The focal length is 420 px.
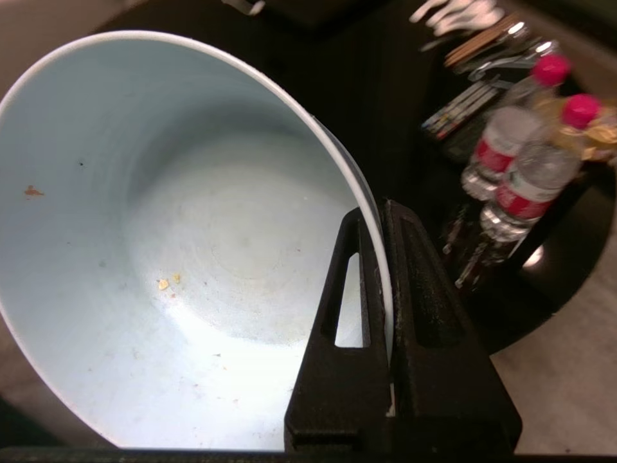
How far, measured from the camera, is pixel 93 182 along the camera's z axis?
8.95 inches

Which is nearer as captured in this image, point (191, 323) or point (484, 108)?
point (191, 323)

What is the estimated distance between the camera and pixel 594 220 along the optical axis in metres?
0.560

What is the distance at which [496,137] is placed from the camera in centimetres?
49.5

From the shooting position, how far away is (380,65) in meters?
0.760

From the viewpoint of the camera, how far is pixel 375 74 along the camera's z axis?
0.745 m

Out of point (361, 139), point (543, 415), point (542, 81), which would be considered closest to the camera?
point (542, 81)

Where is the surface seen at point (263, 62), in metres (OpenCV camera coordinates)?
(-0.080, -0.306, 0.757)

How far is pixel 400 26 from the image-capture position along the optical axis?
838mm

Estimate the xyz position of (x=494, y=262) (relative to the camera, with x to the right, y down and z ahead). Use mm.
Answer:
(244, 40, 522)

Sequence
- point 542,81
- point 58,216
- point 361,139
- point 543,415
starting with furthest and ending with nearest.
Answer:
point 543,415 → point 361,139 → point 542,81 → point 58,216

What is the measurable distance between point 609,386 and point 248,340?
0.963 metres

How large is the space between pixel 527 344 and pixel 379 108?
647mm

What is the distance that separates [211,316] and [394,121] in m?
0.520

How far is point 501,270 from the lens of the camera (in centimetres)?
51.4

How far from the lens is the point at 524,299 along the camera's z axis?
49.1 cm

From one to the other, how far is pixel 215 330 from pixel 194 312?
0.053 ft

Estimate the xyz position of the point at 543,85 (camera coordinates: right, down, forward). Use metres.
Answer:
(0.257, -0.160, 0.430)

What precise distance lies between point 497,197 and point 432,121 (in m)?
0.208

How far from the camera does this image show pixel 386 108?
691 millimetres

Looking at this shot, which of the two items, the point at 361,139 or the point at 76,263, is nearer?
the point at 76,263

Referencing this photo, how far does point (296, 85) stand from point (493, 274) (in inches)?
17.90

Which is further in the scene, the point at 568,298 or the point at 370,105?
the point at 370,105
